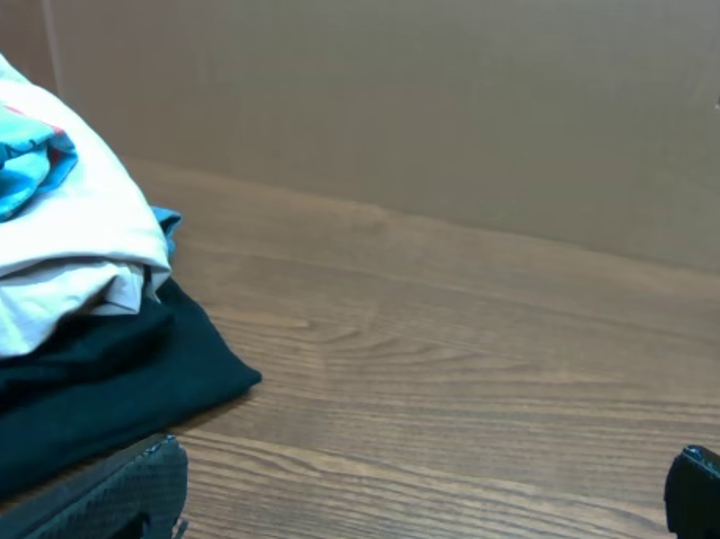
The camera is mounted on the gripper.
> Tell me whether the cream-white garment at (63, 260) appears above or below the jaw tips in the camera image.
In the camera image, the cream-white garment at (63, 260) is above the jaw tips.
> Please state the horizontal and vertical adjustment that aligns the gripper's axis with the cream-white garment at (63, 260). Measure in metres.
The gripper should go 0.179 metres to the left and 0.026 metres down.
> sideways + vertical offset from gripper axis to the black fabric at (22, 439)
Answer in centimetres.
In gripper coordinates, pointing the fingers straight at the black fabric at (22, 439) calls for a shift of 18.9 centimetres to the left and 9.6 centimetres down.
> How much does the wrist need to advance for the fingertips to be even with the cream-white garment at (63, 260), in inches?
6.1 inches from the fingertips.
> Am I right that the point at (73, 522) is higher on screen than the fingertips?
No.
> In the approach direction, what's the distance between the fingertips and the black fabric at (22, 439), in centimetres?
Around 10.8 centimetres forward.
